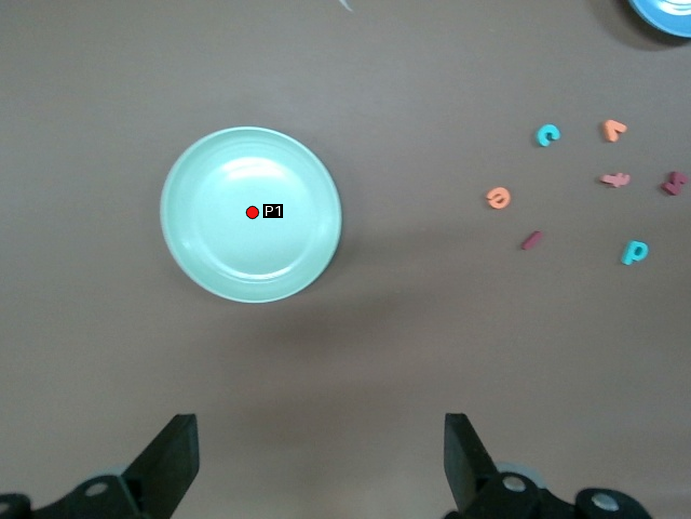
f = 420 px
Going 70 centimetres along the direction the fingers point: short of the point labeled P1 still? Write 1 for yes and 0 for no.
0
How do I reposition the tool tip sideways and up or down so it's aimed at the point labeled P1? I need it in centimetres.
To center the point labeled P1 on the tool axis, the gripper moves 10.3 centimetres left and 9.4 centimetres up.
